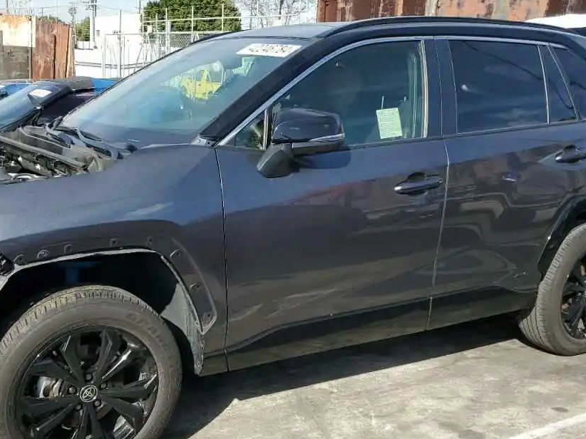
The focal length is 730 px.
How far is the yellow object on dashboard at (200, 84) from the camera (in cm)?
375.5
